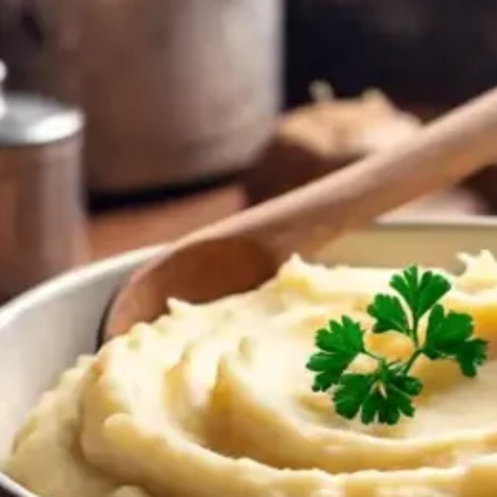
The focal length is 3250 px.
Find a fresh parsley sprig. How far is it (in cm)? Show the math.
Position in the image: (385, 372)
Opposite edges: (315, 391), (465, 313)
Size in the image = √((465 - 315)² + (391 - 313)²) = 169 px
Actual size ≈ 4.3 cm
Depth = focal length · actual size / size in the image = 3250 · 4.3 / 169 = 82.7 cm
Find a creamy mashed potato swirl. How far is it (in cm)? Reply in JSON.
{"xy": [448, 465], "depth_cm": 78.0}
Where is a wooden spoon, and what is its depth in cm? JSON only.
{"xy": [336, 202], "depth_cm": 92.5}
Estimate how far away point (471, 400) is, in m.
0.822
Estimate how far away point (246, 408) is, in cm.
79.5
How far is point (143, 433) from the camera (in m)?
0.783
